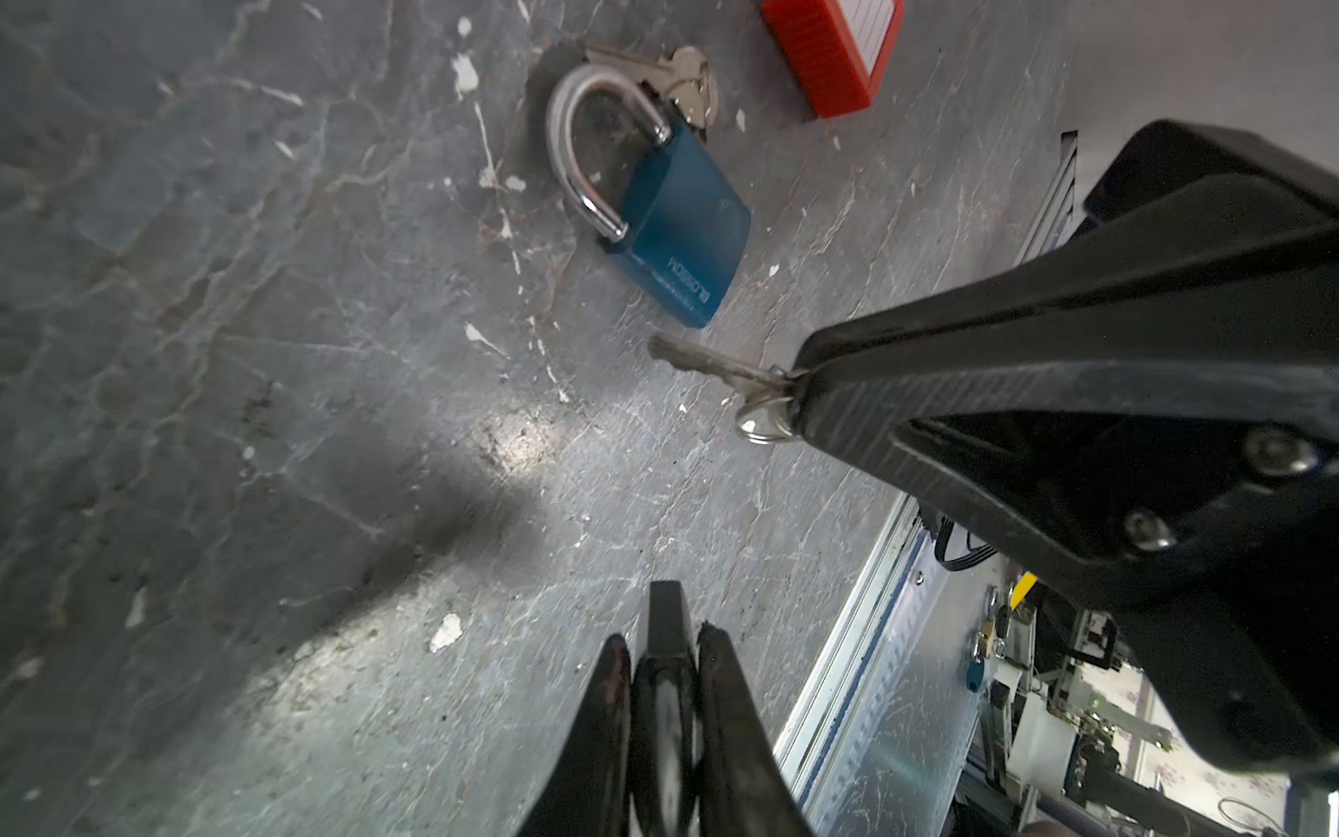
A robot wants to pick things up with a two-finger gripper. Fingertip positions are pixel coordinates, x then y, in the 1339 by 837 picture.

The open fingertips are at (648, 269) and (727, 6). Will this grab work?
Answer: No

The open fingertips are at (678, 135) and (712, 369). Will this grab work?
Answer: No

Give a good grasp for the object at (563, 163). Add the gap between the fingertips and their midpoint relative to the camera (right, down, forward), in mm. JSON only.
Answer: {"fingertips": [[616, 339], [711, 82]], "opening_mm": 74, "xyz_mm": [-1, -49, 128]}

